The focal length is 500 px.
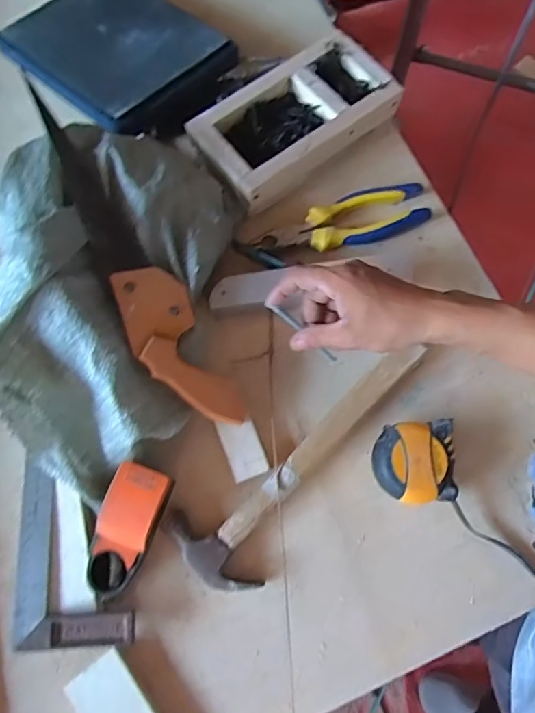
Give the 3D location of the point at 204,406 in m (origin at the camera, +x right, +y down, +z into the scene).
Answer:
(-0.058, 0.046, 0.462)

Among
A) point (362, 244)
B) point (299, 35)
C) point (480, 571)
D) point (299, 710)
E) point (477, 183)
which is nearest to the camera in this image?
point (299, 710)

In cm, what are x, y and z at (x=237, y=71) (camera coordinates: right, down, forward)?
(-3.6, -33.4, 58.9)

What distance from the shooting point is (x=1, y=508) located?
0.491 metres

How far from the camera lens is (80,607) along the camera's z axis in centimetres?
44.5

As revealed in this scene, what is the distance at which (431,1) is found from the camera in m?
1.428

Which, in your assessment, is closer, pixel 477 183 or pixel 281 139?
pixel 281 139

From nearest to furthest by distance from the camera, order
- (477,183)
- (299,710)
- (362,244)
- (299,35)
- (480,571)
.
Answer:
1. (299,710)
2. (480,571)
3. (362,244)
4. (299,35)
5. (477,183)

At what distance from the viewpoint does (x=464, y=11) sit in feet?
4.877

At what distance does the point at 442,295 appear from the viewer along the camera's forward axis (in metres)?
0.403

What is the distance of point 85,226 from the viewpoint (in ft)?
1.476

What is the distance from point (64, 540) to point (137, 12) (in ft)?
1.898

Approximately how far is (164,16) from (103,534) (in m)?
0.561

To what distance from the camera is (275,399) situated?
0.509 metres

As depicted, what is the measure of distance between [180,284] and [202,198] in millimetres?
100

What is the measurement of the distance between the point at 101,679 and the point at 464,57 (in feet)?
6.034

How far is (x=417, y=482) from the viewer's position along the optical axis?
44.2 cm

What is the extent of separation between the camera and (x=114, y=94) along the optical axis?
0.533 metres

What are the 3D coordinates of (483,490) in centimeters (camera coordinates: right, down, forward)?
(20.5, 12.8, 47.9)

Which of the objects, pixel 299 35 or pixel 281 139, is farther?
pixel 299 35

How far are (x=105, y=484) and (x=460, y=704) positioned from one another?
103.5cm

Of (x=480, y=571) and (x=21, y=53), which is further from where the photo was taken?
(x=21, y=53)

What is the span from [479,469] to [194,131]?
44.7cm
